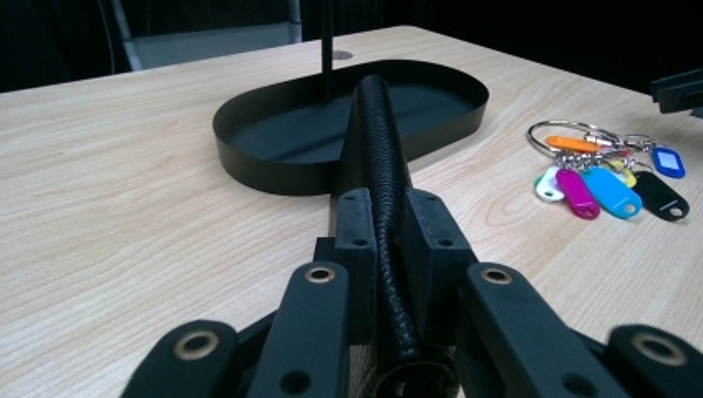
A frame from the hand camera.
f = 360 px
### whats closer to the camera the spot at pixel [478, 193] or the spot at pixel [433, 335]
the spot at pixel [433, 335]

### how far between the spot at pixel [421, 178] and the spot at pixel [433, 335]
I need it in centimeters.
23.3 centimeters

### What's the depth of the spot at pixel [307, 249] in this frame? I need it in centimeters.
23.4 centimeters

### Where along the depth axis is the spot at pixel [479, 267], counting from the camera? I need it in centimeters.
7.5 centimeters

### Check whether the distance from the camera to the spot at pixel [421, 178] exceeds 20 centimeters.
yes

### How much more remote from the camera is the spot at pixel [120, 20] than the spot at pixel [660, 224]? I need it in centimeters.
104.6 centimeters

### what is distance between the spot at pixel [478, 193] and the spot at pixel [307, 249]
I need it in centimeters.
14.7 centimeters

